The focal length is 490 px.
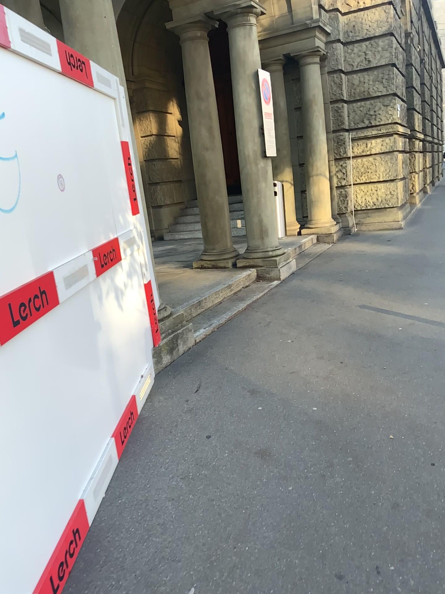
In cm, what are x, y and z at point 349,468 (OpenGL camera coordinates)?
(62, -86, -237)

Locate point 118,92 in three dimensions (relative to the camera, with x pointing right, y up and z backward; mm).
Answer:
(-722, 1380, -3443)

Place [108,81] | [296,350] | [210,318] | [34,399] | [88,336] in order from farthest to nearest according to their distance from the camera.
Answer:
[210,318], [296,350], [108,81], [88,336], [34,399]

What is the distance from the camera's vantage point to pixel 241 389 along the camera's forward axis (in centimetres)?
333

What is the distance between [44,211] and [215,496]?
1.48 m

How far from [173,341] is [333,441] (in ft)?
6.03

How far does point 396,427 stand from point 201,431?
108 centimetres

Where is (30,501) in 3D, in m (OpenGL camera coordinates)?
(-0.67, -0.74, -1.74)

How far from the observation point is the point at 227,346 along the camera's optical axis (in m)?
4.17

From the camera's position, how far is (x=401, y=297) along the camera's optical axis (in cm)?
490

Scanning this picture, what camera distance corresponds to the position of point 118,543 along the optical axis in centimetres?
205

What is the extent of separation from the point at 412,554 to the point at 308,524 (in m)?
0.41

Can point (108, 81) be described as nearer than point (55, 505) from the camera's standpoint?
No

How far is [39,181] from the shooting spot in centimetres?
202

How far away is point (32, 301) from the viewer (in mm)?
1857

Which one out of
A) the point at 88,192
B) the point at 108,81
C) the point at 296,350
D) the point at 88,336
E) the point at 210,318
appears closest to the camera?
the point at 88,336

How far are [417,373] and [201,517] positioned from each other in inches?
72.8

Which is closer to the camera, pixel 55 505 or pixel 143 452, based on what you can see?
pixel 55 505

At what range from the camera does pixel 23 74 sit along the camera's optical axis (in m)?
1.95

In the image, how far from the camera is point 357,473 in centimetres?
233

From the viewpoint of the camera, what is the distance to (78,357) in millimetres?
2309

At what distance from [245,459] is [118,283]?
1.29 m
